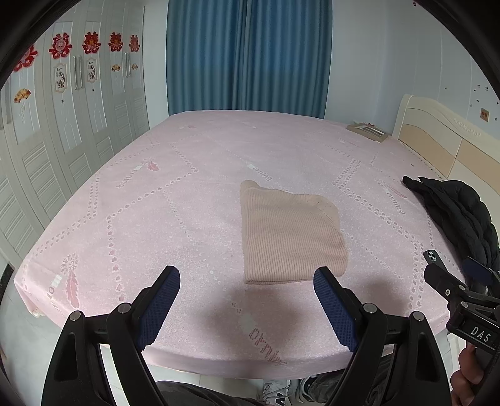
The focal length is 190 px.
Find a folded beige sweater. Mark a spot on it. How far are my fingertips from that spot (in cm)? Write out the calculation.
Where the fingertips would meet: at (245, 267), depth ~ 13.1 cm
Folded beige sweater: at (291, 234), depth ~ 34.5 cm
Forward = object depth - fingertip depth = 34.5 - 13.1 = 21.4 cm
Right of the fingertips ~ 8.3 cm
Down from the fingertips ~ -0.3 cm
Total distance = sqrt(forward**2 + right**2 + down**2) = sqrt(21.4**2 + 8.3**2 + (-0.3)**2) = 23.0 cm
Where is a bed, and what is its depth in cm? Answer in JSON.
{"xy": [156, 219], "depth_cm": 43.3}
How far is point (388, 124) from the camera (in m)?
1.535
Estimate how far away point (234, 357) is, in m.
0.222
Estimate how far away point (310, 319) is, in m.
0.266
